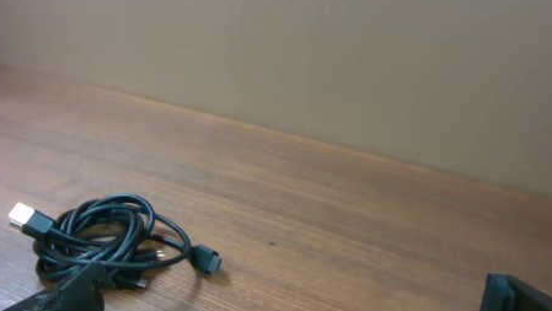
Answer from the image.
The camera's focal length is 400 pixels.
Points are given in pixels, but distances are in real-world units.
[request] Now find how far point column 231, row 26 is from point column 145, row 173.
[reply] About 28.7 centimetres.
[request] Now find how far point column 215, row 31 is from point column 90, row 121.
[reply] About 25.0 centimetres.
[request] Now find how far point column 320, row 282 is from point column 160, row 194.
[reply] About 22.0 centimetres.
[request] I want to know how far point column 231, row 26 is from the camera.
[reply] About 65.3 centimetres.
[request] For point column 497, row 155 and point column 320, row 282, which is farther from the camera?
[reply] Point column 497, row 155.
